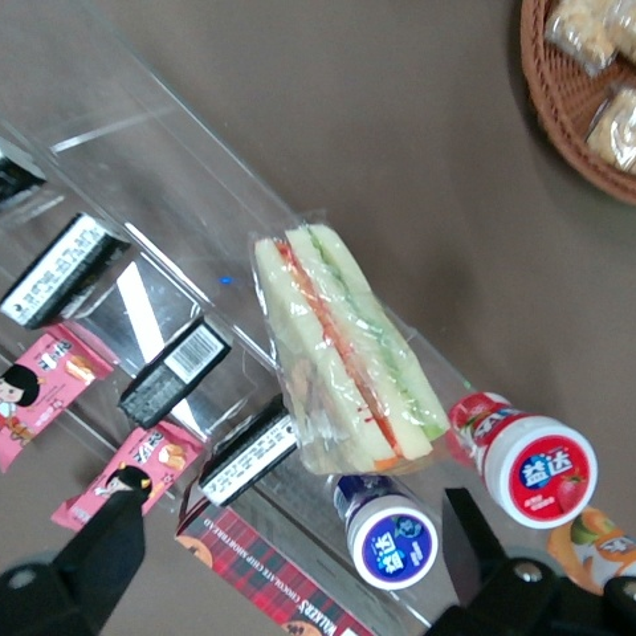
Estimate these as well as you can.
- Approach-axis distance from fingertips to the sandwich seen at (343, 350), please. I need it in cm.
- 9.2 cm.
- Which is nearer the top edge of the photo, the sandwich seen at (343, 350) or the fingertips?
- The sandwich seen at (343, 350).
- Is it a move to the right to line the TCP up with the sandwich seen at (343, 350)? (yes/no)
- Yes.
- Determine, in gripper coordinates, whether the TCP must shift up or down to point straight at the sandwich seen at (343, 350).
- Up.
